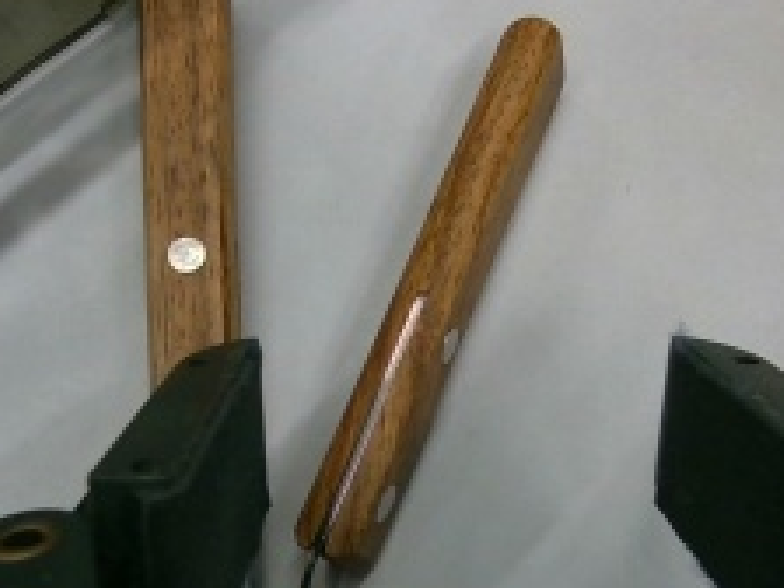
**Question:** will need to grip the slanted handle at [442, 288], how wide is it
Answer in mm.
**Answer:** 13 mm

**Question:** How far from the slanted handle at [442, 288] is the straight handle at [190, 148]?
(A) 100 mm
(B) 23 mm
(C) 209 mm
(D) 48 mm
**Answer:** (D)

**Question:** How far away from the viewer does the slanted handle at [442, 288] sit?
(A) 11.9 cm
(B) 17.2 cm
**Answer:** (A)

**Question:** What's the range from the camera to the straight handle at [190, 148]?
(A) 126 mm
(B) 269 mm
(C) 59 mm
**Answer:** (A)

